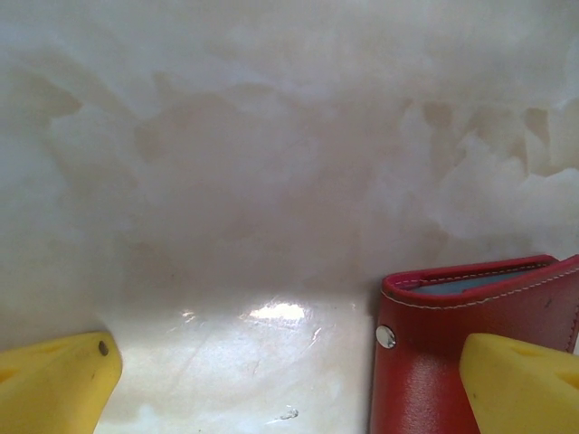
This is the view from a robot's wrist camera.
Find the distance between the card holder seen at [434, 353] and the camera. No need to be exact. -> Somewhere near 10 centimeters.
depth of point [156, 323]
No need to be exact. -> I'd estimate 9 centimeters.
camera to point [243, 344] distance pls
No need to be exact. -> 10 centimeters, roughly.
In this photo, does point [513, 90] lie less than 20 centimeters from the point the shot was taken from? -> Yep
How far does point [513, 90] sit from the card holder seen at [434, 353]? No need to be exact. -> 8 centimeters or so.
